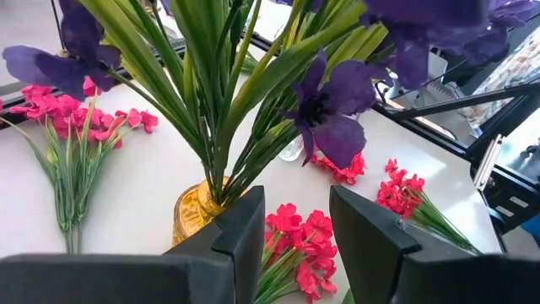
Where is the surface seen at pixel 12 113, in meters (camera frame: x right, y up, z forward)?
(-0.295, 0.047, 0.307)

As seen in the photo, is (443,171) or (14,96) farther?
(443,171)

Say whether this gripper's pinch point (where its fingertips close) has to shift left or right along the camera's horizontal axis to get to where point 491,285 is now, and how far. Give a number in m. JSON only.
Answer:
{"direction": "right", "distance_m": 0.020}

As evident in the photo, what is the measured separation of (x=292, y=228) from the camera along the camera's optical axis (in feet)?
1.009

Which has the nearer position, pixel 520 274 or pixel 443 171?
pixel 520 274

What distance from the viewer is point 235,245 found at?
62mm

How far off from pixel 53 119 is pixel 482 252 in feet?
2.176

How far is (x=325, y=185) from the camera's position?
442 millimetres

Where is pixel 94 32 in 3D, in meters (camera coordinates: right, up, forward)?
(-0.053, 0.036, 0.080)

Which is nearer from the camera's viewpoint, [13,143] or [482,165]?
[13,143]

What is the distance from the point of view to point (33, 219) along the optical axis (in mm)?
251

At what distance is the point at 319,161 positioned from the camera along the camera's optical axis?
0.475m

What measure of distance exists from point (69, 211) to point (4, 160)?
3.83 inches

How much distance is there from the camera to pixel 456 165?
2.260ft

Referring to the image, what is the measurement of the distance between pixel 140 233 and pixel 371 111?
640mm

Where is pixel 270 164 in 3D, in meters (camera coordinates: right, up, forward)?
(-0.003, -0.015, 0.431)

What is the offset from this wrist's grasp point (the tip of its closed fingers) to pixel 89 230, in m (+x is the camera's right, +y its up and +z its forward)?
(-0.187, -0.054, 0.152)

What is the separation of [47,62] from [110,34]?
0.060ft

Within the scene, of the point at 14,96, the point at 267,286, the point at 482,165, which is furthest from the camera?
the point at 482,165

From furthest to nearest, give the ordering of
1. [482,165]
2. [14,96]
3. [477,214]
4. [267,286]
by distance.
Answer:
[482,165] → [477,214] → [14,96] → [267,286]

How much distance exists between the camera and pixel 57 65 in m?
0.075

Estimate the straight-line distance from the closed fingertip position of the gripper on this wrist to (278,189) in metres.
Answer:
0.287

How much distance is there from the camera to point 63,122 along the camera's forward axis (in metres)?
0.309

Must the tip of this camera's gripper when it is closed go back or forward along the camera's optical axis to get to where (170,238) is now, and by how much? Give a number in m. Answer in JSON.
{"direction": "forward", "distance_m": 0.177}

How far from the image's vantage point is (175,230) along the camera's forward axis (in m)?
0.234

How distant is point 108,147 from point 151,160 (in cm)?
5.1

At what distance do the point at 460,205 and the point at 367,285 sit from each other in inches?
23.57
